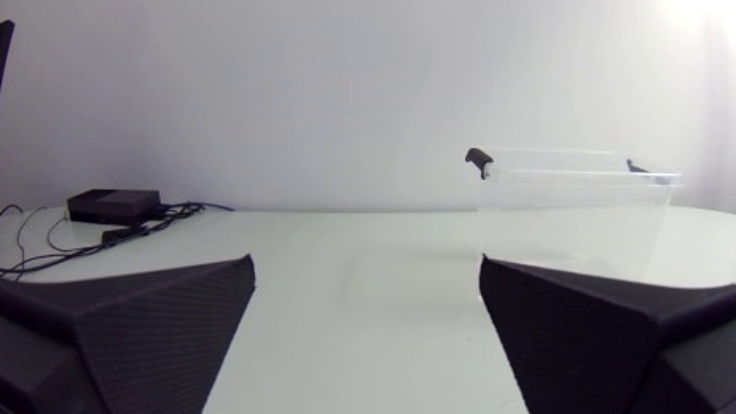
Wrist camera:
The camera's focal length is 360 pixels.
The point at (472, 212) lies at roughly 31.2 in from the camera.
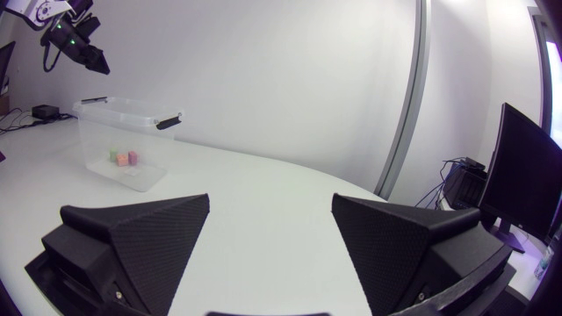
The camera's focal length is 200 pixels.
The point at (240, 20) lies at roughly 25.9 in from the camera.
